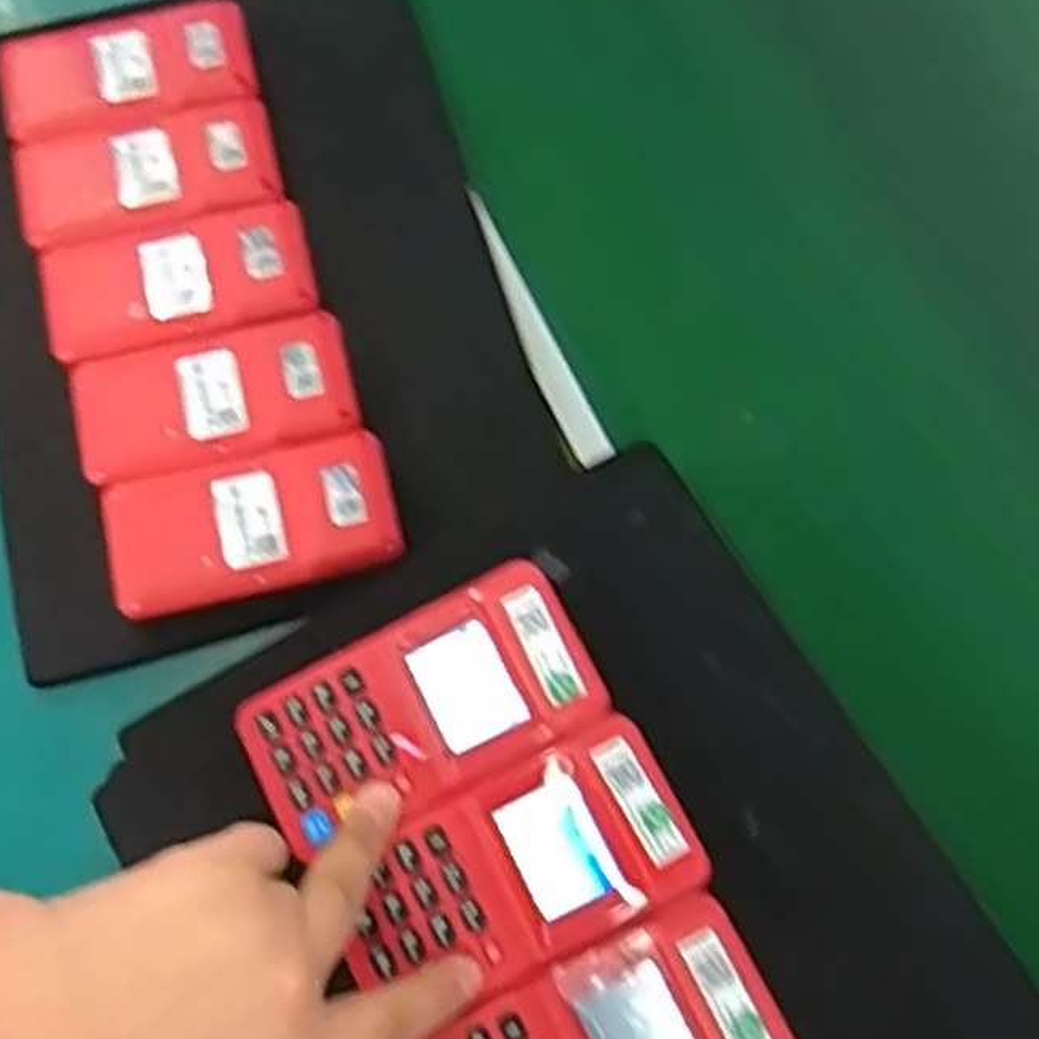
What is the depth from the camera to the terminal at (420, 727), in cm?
38.8
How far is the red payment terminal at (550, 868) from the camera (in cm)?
37.0
